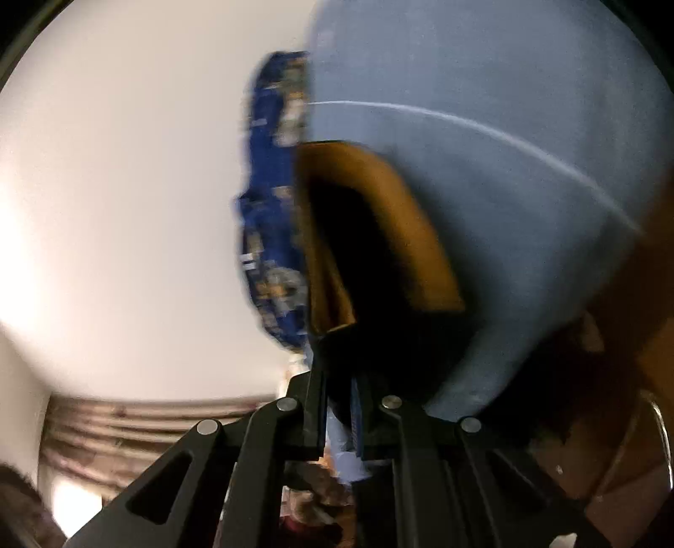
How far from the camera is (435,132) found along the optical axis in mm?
107

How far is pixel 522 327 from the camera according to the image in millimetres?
75

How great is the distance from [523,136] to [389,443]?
10.7 cm

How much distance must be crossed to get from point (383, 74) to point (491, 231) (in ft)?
0.479

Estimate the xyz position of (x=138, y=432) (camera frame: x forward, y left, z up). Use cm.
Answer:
(109.2, 124.5, -93.4)

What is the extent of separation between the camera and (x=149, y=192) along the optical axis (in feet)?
1.934

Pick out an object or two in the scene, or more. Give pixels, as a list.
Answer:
- black fabric (358,261)

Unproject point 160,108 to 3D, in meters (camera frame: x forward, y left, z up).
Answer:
(0.449, 0.464, 0.471)

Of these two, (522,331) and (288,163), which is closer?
(522,331)

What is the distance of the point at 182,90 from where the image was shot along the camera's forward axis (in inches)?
17.25

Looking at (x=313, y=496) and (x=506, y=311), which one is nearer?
(x=506, y=311)

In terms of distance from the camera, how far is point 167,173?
0.574 m

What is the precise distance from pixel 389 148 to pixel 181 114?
0.651 m

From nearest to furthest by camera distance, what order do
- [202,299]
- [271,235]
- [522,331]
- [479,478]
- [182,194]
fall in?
[479,478] < [522,331] < [271,235] < [182,194] < [202,299]

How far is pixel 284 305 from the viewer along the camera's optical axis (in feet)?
2.172

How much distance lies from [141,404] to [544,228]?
6.365 ft

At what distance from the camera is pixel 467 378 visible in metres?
0.109

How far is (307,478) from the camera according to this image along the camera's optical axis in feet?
0.967
